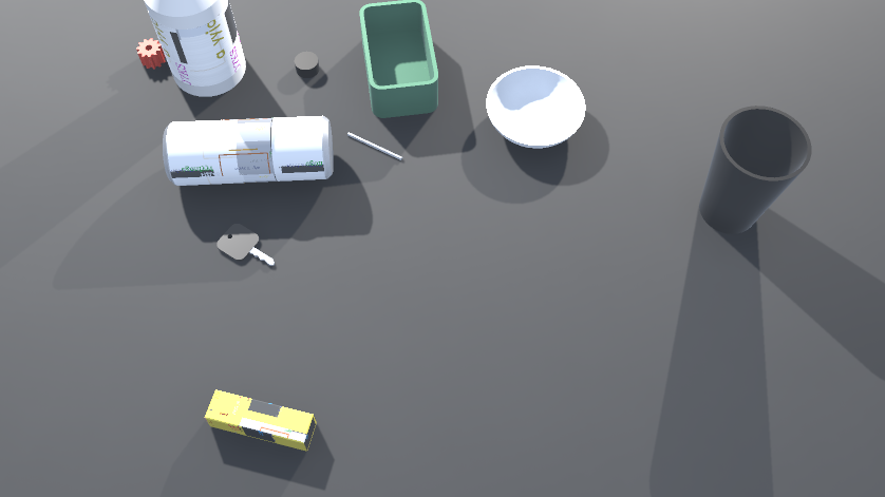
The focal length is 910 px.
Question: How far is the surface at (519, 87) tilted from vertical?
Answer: 45 deg.

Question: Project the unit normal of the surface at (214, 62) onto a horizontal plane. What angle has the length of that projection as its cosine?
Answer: 0 deg.

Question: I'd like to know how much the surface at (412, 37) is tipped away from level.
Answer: 0 deg.

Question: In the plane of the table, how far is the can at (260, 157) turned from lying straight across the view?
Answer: 4 deg.

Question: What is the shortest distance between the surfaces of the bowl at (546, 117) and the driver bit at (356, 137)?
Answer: 8.3 cm.

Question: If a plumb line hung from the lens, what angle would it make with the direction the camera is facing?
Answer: 28 deg.

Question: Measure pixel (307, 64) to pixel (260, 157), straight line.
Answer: 13.0 cm.

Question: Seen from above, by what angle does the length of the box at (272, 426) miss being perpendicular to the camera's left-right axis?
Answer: 77 deg.

